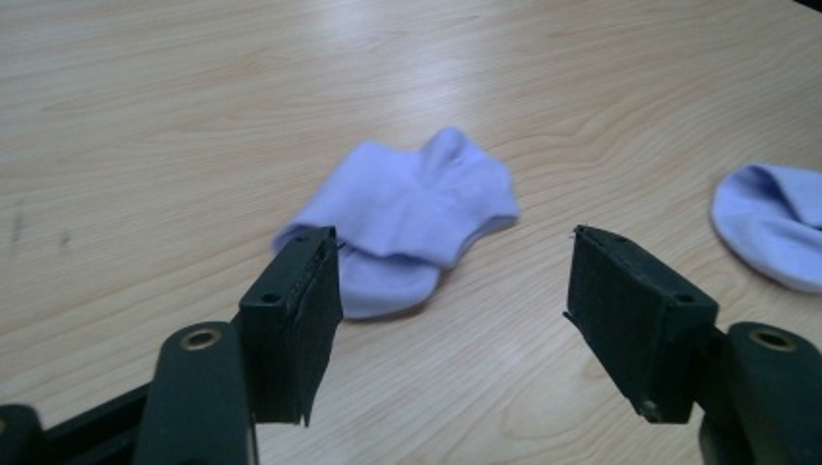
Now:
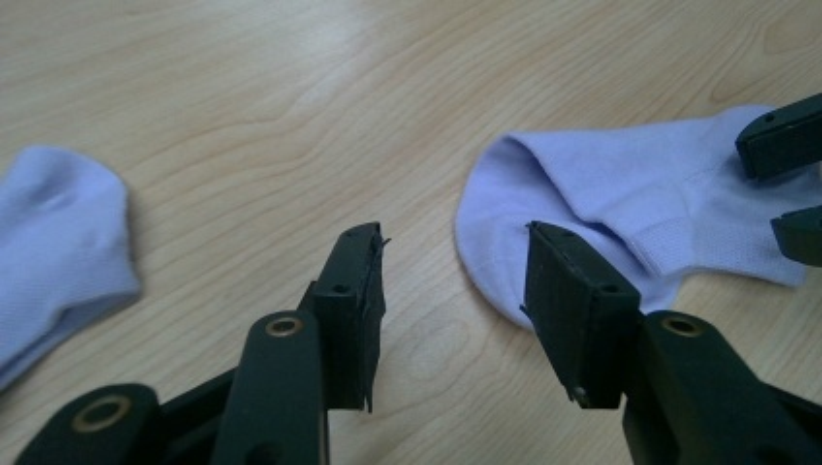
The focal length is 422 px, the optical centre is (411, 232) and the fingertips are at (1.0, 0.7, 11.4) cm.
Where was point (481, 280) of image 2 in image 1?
[742, 248]
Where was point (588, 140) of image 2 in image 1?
[811, 175]
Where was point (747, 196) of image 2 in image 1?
out of view
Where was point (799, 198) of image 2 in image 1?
out of view
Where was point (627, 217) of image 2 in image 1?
out of view
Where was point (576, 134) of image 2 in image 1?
[804, 170]
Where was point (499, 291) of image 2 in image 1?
[760, 255]
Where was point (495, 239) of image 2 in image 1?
[751, 226]
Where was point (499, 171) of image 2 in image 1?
[739, 188]
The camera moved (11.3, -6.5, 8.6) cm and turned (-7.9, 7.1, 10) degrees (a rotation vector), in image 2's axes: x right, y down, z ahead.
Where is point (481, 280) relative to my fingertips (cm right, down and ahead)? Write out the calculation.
In image 1: (742, 248)
Lens distortion: small
Corrected for the turn = (742, 248) rotated by (7.9, -7.1, -10) degrees = (661, 141)
Disparity in x = 661 - 481 = 180 px
Pixels from centre = 661 - 411 = 250 px
Depth = (focal length * move right - pixels from centre * move ahead) / disparity = (422 * 11.3 - 250 * 8.6) / 180 = (4768.6 - 2150) / 180 = 2618.6 / 180 = 14.5 cm
Right of the camera = (x - centre x) * depth / focal length = (481 - 411) * 14.5 / 422 = 2.4 cm
Down from the camera = (y - centre y) * depth / focal length = (280 - 232) * 14.5 / 422 = 1.6 cm
Offset = (right, down, depth) - fingertips = (2.4, 1.6, 14.5) - (1.0, 0.7, 11.4) = (1.4, 0.9, 3.1) cm
Would the fingertips close on that exact spot? no
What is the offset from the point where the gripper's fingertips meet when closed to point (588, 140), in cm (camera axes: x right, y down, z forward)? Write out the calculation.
In image 1: (811, 175)
Lens distortion: small
Corrected for the turn = (811, 175) rotated by (7.9, -7.1, -10) degrees = (715, 62)
Disparity in x = 715 - 588 = 127 px
Pixels from centre = 715 - 411 = 304 px
Depth = (focal length * move right - pixels from centre * move ahead) / disparity = (422 * 11.3 - 304 * 8.6) / 127 = (4768.6 - 2614.4) / 127 = 2154.2 / 127 = 17.0 cm
Right of the camera = (x - centre x) * depth / focal length = (588 - 411) * 17.0 / 422 = 7.1 cm
Down from the camera = (y - centre y) * depth / focal length = (140 - 232) * 17.0 / 422 = -3.7 cm
Offset = (right, down, depth) - fingertips = (7.1, -3.7, 17.0) - (1.0, 0.7, 11.4) = (6.1, -4.4, 5.6) cm
Would the fingertips close on that exact spot? no
